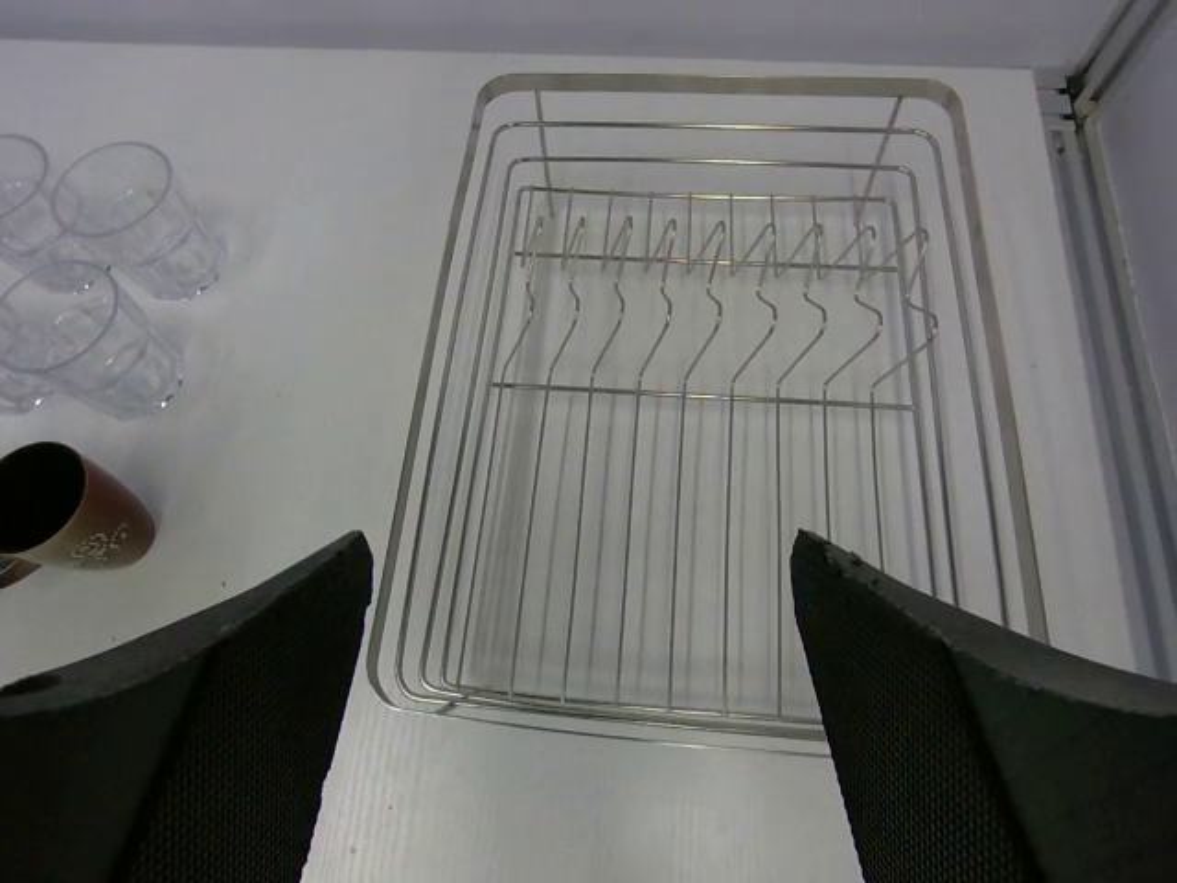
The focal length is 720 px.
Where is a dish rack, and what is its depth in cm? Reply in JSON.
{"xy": [712, 341], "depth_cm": 51.2}
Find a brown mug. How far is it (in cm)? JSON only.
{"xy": [50, 495], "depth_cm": 43.8}
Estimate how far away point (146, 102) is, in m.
0.65
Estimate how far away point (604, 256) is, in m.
0.54
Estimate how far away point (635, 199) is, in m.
0.57
